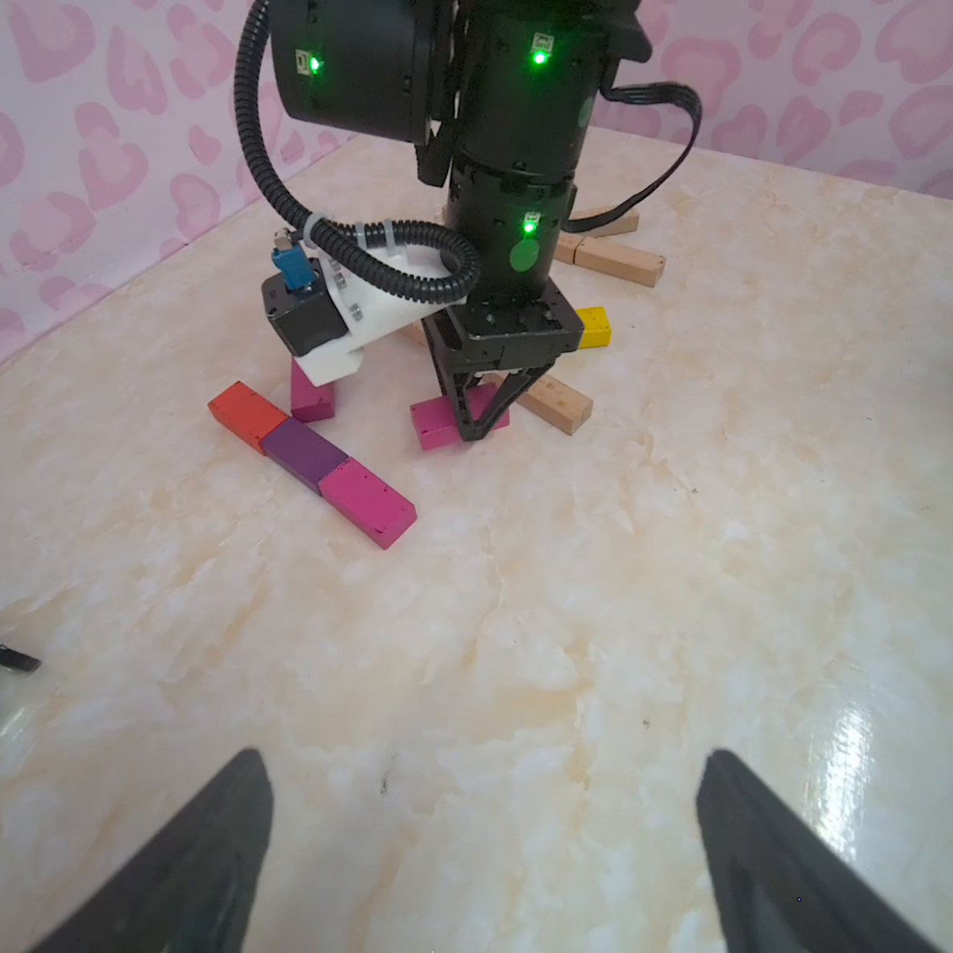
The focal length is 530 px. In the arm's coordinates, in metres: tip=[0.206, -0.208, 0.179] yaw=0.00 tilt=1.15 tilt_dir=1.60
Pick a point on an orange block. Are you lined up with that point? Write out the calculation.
Orange block: at (242, 408)
Going straight down, the gripper lands at: (506, 871)
Error right in the picture ≈ -0.183 m
Error up in the picture ≈ 0.258 m
Picture right, in the arm's axes = (cos(yaw), sin(yaw)) = (cos(0.00), sin(0.00)) = (1.000, 0.000)
Picture up, in the arm's axes = (-sin(yaw), cos(yaw)) = (0.000, 1.000)
Move = error right × picture right + error up × picture up = -0.183 × (1.000, 0.000) + 0.258 × (0.000, 1.000) = (-0.183, 0.258) m
Target = tip + move = (0.206, -0.208) + (-0.183, 0.258) = (0.023, 0.050) m
Length of the move = √((-0.183)² + 0.258²) = 0.316 m
Lined up (within 0.02 m)? 0.316 ≥ 0.02, so no
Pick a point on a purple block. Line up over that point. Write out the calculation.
Purple block: at (301, 451)
Going straight down, the gripper lands at: (506, 871)
Error right in the picture ≈ -0.132 m
Error up in the picture ≈ 0.218 m
Picture right, in the arm's axes = (cos(yaw), sin(yaw)) = (cos(0.00), sin(0.00)) = (1.000, 0.000)
Picture up, in the arm's axes = (-sin(yaw), cos(yaw)) = (0.000, 1.000)
Move = error right × picture right + error up × picture up = -0.132 × (1.000, 0.000) + 0.218 × (0.000, 1.000) = (-0.132, 0.218) m
Target = tip + move = (0.206, -0.208) + (-0.132, 0.218) = (0.074, 0.010) m
Length of the move = √((-0.132)² + 0.218²) = 0.255 m
Lined up to begin with (within 0.02 m)? 0.255 ≥ 0.02, so no
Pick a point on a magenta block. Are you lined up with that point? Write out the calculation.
Magenta block: at (353, 491)
Going straight down, the gripper lands at: (506, 871)
Error right in the picture ≈ -0.091 m
Error up in the picture ≈ 0.185 m
Picture right, in the arm's axes = (cos(yaw), sin(yaw)) = (cos(0.00), sin(0.00)) = (1.000, 0.000)
Picture up, in the arm's axes = (-sin(yaw), cos(yaw)) = (0.000, 1.000)
Move = error right × picture right + error up × picture up = -0.091 × (1.000, 0.000) + 0.185 × (0.000, 1.000) = (-0.091, 0.185) m
Target = tip + move = (0.206, -0.208) + (-0.091, 0.185) = (0.115, -0.023) m
Length of the move = √((-0.091)² + 0.185²) = 0.206 m
Lined up (within 0.02 m)? 0.206 ≥ 0.02, so no
